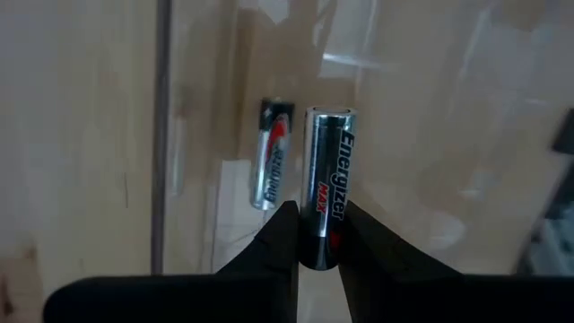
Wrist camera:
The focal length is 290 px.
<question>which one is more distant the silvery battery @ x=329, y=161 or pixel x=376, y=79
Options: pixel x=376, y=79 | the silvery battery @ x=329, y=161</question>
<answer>pixel x=376, y=79</answer>
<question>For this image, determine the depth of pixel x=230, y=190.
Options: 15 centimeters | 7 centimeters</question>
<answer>15 centimeters</answer>
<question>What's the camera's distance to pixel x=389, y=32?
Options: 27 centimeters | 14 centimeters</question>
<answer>14 centimeters</answer>
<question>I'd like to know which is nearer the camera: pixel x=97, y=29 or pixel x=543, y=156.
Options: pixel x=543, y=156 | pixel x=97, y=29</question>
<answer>pixel x=97, y=29</answer>
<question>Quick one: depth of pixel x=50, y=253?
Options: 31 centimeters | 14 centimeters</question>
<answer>14 centimeters</answer>
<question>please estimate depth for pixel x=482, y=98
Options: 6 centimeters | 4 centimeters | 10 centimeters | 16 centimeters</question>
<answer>16 centimeters</answer>
